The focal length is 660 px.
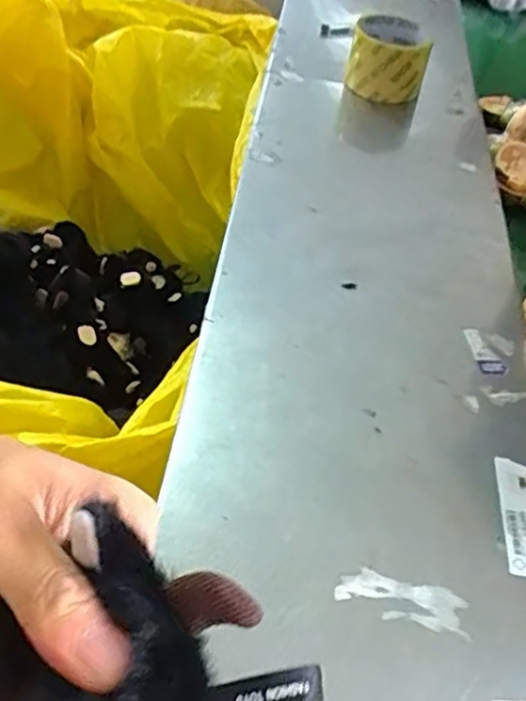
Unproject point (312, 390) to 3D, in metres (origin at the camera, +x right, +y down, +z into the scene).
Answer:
(0.034, 0.028, 0.444)

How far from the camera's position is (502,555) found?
1.195ft

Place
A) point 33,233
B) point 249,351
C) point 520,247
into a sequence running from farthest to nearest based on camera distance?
1. point 33,233
2. point 520,247
3. point 249,351

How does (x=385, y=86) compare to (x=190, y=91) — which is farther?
(x=190, y=91)

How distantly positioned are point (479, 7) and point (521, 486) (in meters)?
0.866

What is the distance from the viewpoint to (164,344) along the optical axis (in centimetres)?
89.8

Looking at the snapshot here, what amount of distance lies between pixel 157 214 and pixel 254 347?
54.4 cm

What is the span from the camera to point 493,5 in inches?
39.82

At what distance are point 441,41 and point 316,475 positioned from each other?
27.52 inches

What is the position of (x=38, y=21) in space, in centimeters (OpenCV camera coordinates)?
(-29.0, -42.3, 89.0)

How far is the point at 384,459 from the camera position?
40.3 centimetres

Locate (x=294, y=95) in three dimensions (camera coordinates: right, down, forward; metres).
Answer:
(0.034, -0.277, 0.745)

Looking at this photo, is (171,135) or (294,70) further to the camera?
(171,135)

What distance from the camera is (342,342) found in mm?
473

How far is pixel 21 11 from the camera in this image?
886mm

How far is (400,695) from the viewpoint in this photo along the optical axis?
30.6 centimetres

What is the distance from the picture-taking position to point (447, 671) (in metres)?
0.315

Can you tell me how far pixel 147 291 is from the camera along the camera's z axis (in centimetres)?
92.0

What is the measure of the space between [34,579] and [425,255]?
1.481ft

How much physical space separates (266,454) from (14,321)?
20.44 inches

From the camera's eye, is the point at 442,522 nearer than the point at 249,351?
Yes

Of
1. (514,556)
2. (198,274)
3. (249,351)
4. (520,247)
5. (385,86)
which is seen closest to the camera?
(514,556)

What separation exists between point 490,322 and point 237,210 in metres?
0.229
